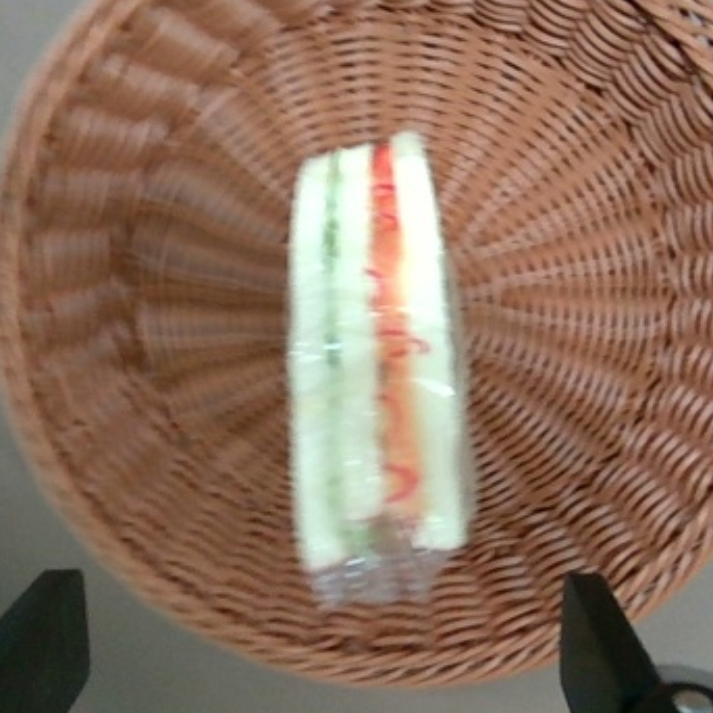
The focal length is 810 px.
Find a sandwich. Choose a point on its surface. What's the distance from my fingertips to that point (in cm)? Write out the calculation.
Where the fingertips would meet: at (330, 585), depth ≈ 16.3 cm
Sandwich: at (377, 375), depth ≈ 23.9 cm
Ahead = object depth − fingertip depth = 23.9 − 16.3 = 7.6 cm
Right of the fingertips ≈ 0.8 cm
Down from the fingertips ≈ -3.8 cm
Straight-line distance = √(ahead² + right² + down²) = √(7.6² + 0.8² + (-3.8)²) = 8.5 cm
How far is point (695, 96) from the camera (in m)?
0.267
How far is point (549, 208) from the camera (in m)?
0.308
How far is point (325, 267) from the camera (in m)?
0.260
